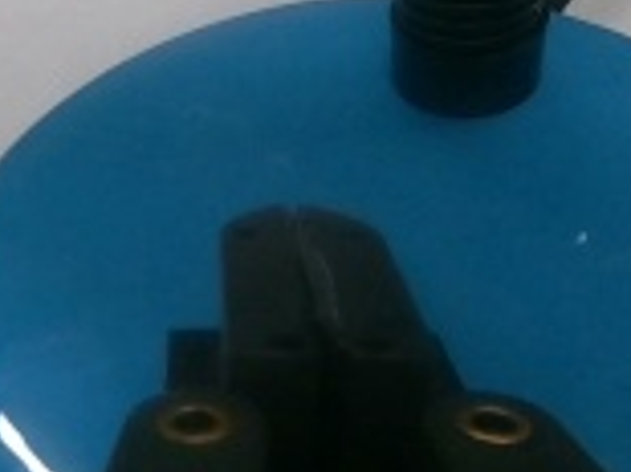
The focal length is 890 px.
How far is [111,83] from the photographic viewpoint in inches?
6.26

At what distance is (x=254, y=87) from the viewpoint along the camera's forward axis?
0.155 metres

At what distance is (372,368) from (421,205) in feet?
0.198

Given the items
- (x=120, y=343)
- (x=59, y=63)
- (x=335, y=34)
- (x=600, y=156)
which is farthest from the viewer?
(x=59, y=63)

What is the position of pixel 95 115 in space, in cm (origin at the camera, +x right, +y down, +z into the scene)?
(-3.9, -2.1, 15.3)

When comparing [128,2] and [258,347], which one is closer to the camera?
[258,347]

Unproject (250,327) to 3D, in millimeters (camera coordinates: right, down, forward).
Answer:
(-6, 8, 82)

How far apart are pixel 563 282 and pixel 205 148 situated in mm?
59

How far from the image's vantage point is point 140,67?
163mm

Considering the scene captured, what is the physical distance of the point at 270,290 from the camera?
88mm

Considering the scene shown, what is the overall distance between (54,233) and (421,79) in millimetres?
64

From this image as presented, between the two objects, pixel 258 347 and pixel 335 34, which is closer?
pixel 258 347

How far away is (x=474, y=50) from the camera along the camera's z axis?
141mm

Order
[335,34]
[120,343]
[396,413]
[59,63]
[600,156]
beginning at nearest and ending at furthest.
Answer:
[396,413]
[120,343]
[600,156]
[335,34]
[59,63]

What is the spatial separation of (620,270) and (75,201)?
0.264 ft

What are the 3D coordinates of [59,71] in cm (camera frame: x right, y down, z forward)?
(-6.2, -3.9, 20.8)

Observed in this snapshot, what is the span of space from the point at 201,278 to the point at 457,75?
0.053 m

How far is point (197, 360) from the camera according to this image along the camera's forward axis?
0.087 metres

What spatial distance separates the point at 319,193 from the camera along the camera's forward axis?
0.447ft

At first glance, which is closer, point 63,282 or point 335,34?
point 63,282

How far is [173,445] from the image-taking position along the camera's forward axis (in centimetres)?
6.7

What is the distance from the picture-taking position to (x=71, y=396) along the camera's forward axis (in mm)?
113

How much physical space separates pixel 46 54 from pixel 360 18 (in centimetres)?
8.7
